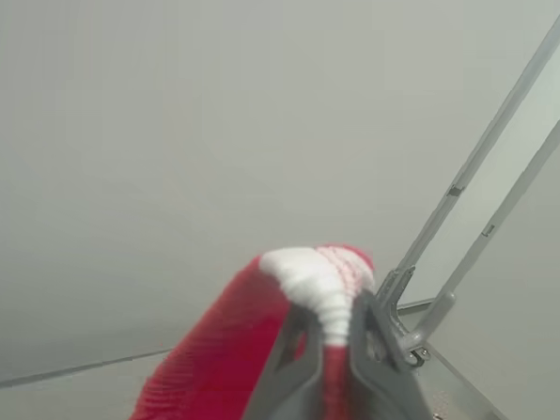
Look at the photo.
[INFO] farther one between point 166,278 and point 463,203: point 463,203
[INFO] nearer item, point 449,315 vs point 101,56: point 101,56
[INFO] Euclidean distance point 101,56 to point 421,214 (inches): 29.9
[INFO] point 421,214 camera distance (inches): 41.6
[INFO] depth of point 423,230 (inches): 43.2
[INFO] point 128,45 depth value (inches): 20.8
